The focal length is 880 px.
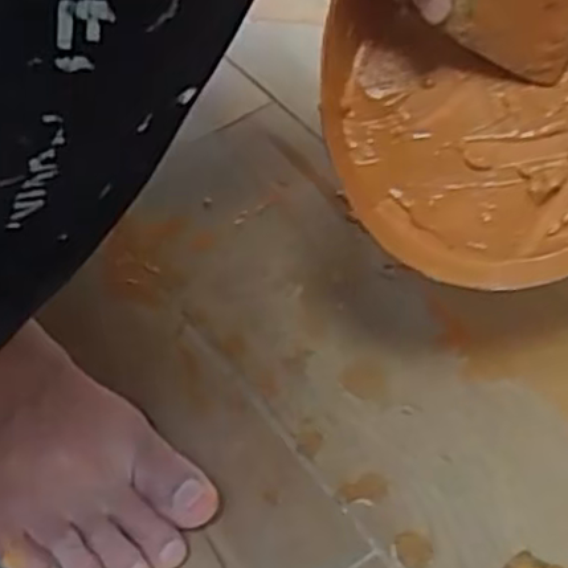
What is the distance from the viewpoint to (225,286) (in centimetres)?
52.0

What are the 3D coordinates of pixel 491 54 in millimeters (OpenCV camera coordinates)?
(101, -110, 441)

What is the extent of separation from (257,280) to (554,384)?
0.18 m

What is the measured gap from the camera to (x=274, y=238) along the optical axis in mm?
541

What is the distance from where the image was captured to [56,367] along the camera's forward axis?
43.4 cm

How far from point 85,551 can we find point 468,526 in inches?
7.18

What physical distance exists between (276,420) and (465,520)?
109 millimetres

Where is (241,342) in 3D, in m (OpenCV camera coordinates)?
(-0.024, 0.033, 0.496)

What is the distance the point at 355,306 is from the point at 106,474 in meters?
0.18

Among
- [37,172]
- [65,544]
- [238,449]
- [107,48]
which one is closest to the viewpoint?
[107,48]

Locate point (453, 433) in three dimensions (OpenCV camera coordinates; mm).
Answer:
(87, 77, 451)

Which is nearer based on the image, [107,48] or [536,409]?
[107,48]

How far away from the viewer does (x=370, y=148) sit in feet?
1.53

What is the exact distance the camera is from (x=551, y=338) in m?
0.49

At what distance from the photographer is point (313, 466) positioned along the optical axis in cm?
44.3

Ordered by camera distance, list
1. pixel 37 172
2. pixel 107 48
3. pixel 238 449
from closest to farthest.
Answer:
pixel 107 48, pixel 37 172, pixel 238 449

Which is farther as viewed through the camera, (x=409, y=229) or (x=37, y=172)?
(x=409, y=229)

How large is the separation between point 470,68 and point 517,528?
22.8 centimetres

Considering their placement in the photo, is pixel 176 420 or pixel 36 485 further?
pixel 176 420

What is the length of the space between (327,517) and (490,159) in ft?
0.66

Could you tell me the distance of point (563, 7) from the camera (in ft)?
1.42

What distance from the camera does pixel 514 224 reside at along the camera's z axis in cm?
46.0

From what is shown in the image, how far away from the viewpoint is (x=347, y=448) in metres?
0.45
